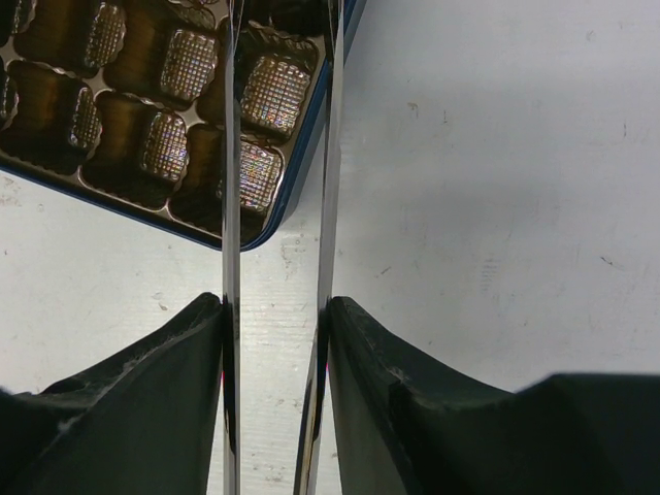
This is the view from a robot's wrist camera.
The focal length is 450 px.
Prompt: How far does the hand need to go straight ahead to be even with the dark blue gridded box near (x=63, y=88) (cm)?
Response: 12.6 cm

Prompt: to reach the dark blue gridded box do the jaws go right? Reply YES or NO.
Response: NO

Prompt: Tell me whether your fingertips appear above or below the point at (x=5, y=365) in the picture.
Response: above

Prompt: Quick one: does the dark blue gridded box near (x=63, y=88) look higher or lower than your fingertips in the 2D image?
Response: higher

